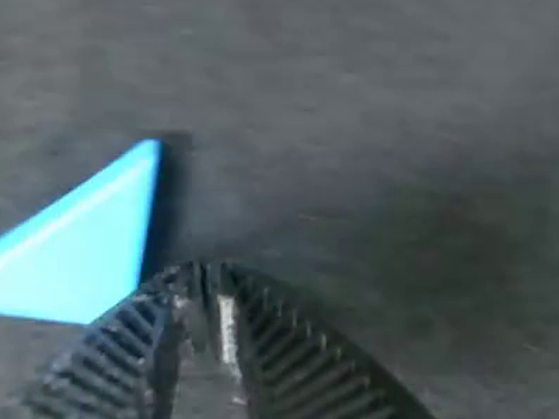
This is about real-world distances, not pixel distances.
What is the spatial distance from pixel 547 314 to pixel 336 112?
5.6 centimetres

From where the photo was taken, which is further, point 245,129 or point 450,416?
point 450,416

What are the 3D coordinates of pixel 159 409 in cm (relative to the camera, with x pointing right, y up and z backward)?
(-1.8, -3.1, -9.7)

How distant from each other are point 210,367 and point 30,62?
0.214 ft

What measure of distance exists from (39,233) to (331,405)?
5.3 centimetres

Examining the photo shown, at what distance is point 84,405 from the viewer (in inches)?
3.59

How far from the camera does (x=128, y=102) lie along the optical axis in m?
0.098

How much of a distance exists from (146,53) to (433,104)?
0.147ft

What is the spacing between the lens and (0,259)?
0.337ft

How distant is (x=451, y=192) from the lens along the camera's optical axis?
0.107 metres

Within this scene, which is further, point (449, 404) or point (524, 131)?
point (449, 404)

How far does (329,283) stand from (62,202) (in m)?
0.049

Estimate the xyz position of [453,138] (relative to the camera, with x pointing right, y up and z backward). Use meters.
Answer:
(0.028, 0.011, -0.102)

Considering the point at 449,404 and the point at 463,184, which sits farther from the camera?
the point at 449,404

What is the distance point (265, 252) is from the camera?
11.2 centimetres

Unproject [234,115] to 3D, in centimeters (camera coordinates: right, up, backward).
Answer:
(-0.7, 1.5, -10.0)

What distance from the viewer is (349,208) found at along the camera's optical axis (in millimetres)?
108

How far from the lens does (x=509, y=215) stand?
10.9cm

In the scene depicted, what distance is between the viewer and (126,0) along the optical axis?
0.091 m

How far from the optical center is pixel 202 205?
107mm
